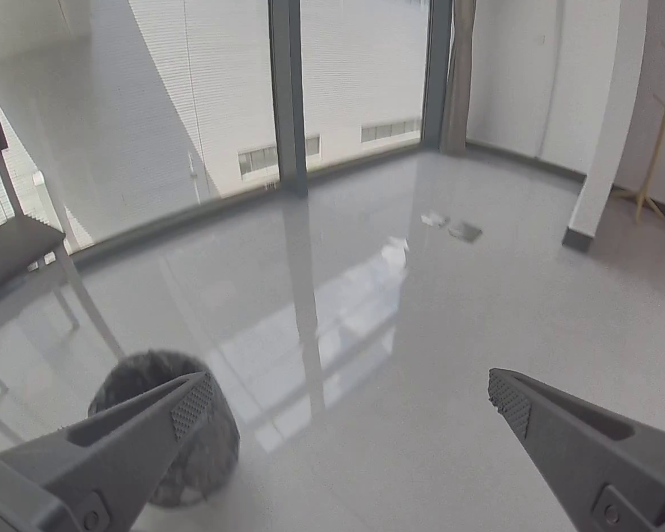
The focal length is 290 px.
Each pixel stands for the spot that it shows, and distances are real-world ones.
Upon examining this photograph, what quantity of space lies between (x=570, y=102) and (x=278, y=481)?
2775 millimetres

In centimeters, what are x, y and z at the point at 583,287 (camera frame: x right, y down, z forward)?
(98.5, 11.3, 92.7)

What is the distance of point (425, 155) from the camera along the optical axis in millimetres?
2262

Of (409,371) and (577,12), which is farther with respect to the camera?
(577,12)

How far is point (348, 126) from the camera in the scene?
5.842 ft

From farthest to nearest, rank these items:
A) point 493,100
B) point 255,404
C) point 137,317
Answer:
point 493,100 → point 137,317 → point 255,404

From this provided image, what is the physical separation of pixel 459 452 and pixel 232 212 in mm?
1357

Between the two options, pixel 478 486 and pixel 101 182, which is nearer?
pixel 478 486

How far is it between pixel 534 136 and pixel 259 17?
7.322 ft

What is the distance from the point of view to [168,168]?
1.205 metres

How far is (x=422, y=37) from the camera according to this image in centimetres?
183.2

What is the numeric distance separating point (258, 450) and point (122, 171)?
119.5 cm

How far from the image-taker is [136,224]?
1213 millimetres

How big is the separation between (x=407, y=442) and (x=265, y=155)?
4.812 ft

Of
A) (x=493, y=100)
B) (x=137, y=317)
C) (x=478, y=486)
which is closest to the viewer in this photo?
(x=478, y=486)

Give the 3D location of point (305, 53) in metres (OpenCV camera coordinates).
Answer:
(-0.156, -1.127, 1.324)

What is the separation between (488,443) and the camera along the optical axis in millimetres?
551

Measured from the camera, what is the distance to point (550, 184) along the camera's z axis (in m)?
1.817

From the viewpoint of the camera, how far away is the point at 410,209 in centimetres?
146.6

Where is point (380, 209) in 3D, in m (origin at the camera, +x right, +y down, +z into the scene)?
(0.247, -0.291, 1.469)

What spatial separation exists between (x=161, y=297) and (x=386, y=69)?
195.8 centimetres

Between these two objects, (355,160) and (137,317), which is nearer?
(137,317)

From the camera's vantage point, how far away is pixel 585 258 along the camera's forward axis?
1.072 metres
